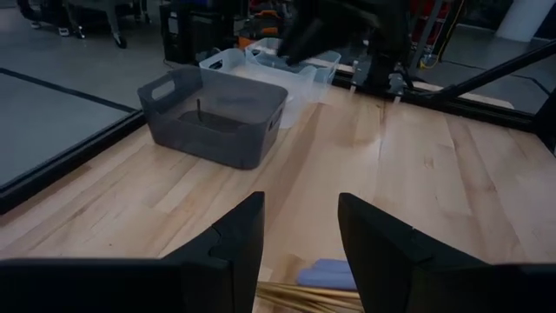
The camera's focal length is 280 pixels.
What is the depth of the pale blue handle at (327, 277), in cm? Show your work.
True size ≈ 3.0 cm
Edges: (326, 288), (329, 259)
Size in pixels = √((329 − 326)² + (288 − 259)²) = 29 px
Distance = focal length × true size ÷ size in pixels = 280 × 3.0 ÷ 29 = 29.0 cm
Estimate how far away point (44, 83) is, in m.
2.314
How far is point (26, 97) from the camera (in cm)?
210.4
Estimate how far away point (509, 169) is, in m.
0.493
